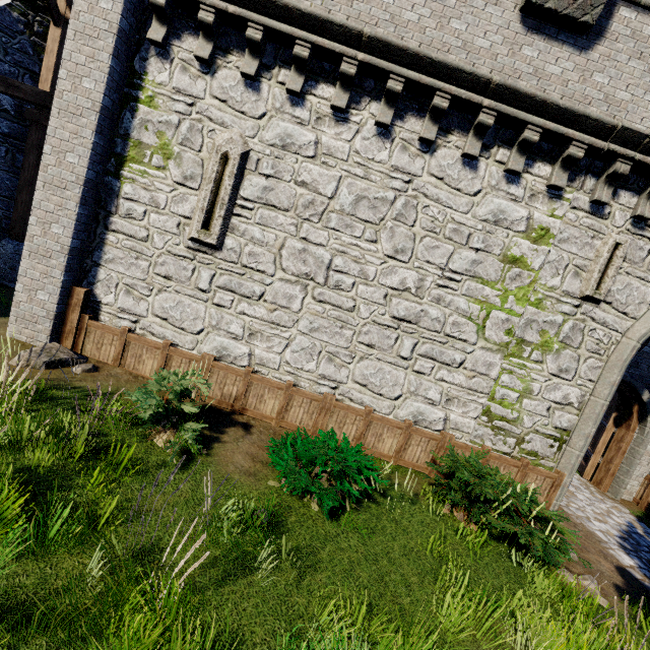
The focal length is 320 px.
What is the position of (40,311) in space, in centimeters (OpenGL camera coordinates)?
(-631, 30, -720)

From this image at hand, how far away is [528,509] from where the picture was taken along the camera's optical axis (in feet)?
20.3

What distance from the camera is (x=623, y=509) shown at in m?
9.98

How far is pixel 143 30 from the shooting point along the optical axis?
270 inches

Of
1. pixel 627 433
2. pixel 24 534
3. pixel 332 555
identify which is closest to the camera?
pixel 24 534

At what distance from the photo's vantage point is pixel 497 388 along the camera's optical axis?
779 cm

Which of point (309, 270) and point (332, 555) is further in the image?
point (309, 270)

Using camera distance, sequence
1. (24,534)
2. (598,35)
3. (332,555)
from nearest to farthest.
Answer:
(24,534) → (332,555) → (598,35)

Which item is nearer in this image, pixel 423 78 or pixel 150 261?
pixel 423 78

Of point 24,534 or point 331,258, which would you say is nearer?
point 24,534

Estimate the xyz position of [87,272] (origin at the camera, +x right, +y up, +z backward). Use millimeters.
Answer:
(-5524, 1218, -7570)

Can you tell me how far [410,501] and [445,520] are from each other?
2.32ft

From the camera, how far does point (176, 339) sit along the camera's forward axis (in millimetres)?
7766

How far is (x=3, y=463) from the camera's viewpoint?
4.13 meters

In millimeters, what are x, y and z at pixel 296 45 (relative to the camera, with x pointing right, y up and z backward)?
(-582, 5626, -6535)

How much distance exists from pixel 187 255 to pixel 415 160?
5.55 metres

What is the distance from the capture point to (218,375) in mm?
7688

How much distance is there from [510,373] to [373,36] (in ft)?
25.4

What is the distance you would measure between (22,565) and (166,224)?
20.6 ft

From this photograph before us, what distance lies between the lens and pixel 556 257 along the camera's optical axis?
7.35 meters

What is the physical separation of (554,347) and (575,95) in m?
5.24

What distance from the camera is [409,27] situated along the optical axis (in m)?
6.33

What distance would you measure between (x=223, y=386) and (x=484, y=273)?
6.63m
